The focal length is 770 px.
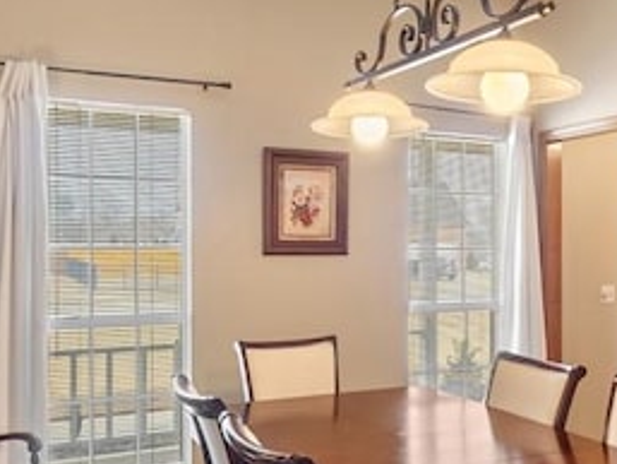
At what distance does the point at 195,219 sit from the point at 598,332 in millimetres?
2688

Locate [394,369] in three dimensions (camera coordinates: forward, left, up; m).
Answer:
(4.35, -0.50, -0.77)

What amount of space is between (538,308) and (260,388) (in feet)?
6.25

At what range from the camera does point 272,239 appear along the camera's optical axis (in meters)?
4.09

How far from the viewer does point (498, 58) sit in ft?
6.41

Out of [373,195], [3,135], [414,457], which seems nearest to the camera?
[414,457]

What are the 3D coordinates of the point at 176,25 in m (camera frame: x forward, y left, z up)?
(3.95, 0.64, 1.03)

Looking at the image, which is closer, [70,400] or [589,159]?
[70,400]

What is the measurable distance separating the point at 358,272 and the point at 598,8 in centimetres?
201

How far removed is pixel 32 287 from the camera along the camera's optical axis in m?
3.58

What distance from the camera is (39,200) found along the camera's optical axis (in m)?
3.60

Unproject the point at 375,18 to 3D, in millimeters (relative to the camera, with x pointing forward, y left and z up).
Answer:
(4347, -393, 1217)

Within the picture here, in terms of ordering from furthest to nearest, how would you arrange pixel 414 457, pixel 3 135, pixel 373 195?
pixel 373 195
pixel 3 135
pixel 414 457

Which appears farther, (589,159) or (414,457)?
(589,159)

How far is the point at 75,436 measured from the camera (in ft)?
12.6

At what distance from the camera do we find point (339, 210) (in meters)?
4.25

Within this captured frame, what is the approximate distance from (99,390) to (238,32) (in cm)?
192

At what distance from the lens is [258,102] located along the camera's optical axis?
4.09 meters

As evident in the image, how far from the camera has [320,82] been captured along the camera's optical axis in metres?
4.22

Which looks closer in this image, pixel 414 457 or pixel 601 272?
pixel 414 457

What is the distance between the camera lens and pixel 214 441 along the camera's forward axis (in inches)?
94.1

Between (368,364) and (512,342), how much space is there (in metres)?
0.88

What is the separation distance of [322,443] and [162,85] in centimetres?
211
